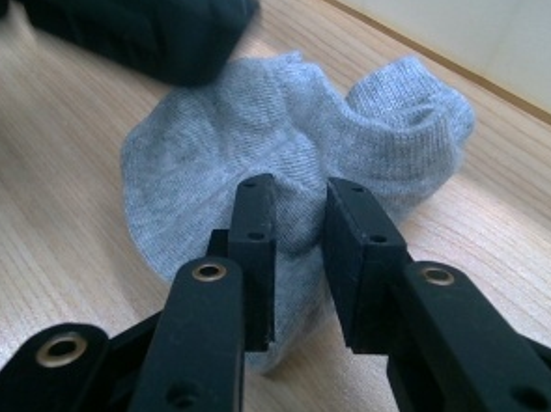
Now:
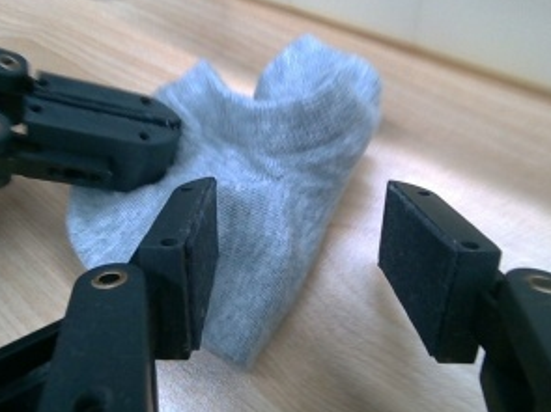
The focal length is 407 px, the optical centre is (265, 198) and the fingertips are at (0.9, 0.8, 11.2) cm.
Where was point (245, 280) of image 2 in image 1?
[286, 275]
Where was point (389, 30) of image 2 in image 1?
[462, 55]
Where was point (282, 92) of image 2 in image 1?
[371, 109]
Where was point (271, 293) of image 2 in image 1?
[309, 290]
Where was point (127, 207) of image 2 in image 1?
[187, 190]
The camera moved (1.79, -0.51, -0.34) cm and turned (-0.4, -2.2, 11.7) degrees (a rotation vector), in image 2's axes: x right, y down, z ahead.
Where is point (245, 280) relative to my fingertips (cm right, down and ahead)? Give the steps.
Same point in image 1: (286, 275)
Lens distortion: small
Corrected for the turn = (286, 275) rotated by (0.4, 2.2, -11.7) degrees = (317, 265)
Parallax in x = 317 − 245 = 72 px
Pixels from centre = 317 − 265 = 52 px
Depth = (focal length × move right − pixels from centre × move ahead) / parallax = (407 × 1.79 − 52 × (-0.34)) / 72 = (728.53 − (-17.68)) / 72 = 746.21 / 72 = 10.4 cm
Right of the camera = (x − centre x) × depth / focal length = (245 − 265) × 10.4 / 407 = -0.5 cm
Down from the camera = (y − centre y) × depth / focal length = (280 − 198) × 10.4 / 407 = 2.1 cm
From the fingertips = (right, down, depth) − fingertips = (-0.5, 2.1, 10.4) − (0.9, 0.8, 11.2) = (-1.4, 1.3, -0.8) cm
Would the fingertips close on that exact spot? yes
